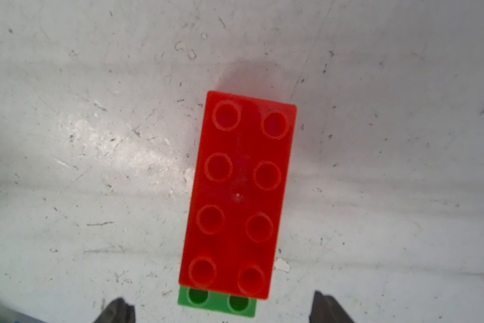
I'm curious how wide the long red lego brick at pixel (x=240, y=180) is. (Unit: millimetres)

30 millimetres

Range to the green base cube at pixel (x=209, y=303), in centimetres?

11.6 centimetres

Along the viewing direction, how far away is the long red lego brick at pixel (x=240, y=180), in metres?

0.103 metres

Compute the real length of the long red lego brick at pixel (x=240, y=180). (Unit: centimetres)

6.2 centimetres

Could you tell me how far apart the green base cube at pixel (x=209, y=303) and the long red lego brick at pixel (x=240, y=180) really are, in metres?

0.048 metres

